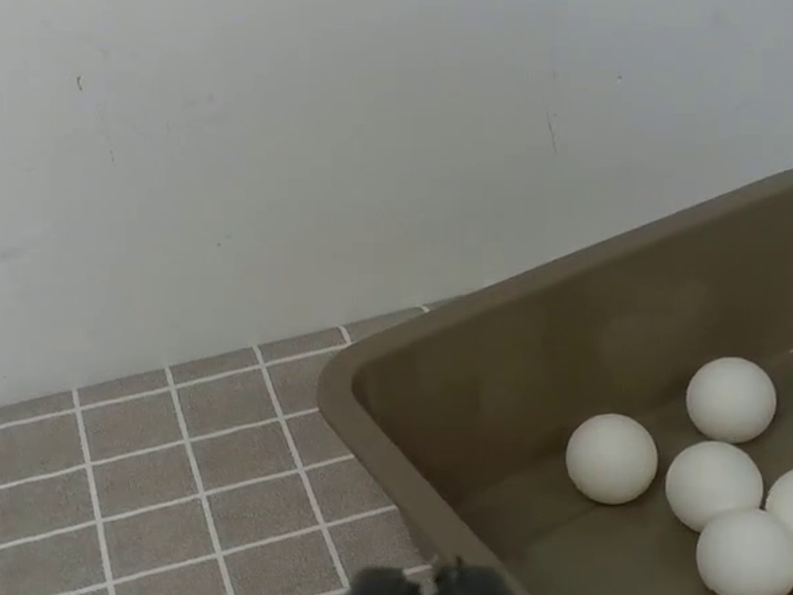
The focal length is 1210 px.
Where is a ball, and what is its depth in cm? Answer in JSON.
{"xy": [734, 397], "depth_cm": 55.6}
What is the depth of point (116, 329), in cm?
60.8
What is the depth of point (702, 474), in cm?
50.8
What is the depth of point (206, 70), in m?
0.54
